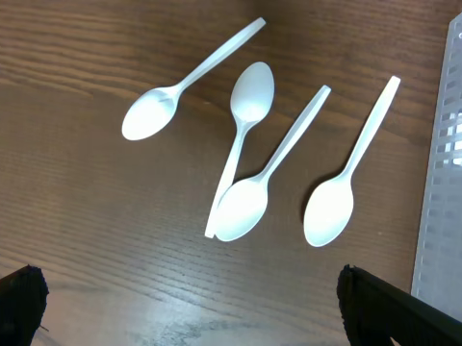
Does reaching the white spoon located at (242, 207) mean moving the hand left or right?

right

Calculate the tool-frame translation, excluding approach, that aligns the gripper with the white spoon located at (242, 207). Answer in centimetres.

4.8 right, then 7.7 down

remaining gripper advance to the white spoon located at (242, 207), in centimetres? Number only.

16.6

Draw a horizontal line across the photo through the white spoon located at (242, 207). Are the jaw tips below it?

yes

